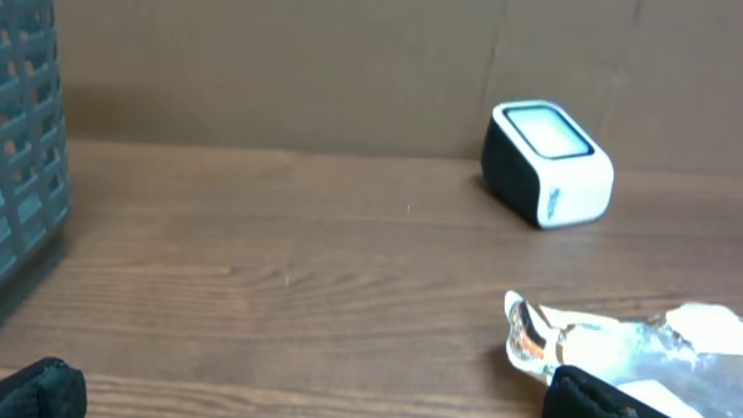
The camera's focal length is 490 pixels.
Q: Align with the bag at 666,356: left or right?
A: right
Q: Distance from the jaw tips to the bag at 666,356 along the approach axis?
A: approximately 15.7 centimetres
